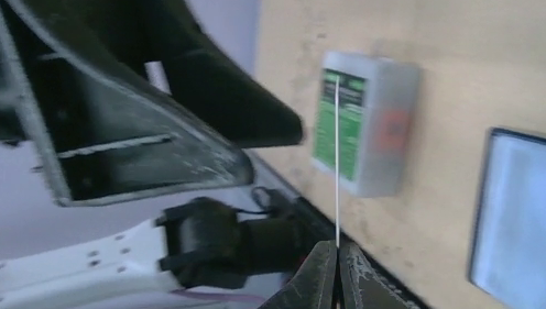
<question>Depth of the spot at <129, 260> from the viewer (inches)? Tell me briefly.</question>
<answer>About 18.7 in from the camera.</answer>
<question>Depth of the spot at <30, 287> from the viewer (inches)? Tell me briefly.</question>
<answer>About 18.5 in from the camera.</answer>
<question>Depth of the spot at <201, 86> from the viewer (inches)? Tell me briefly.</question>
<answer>About 9.9 in from the camera.</answer>
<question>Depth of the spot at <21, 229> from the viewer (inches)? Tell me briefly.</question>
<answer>About 28.9 in from the camera.</answer>
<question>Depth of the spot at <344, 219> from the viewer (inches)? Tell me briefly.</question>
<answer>About 18.4 in from the camera.</answer>
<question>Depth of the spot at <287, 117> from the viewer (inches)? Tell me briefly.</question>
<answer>About 9.4 in from the camera.</answer>
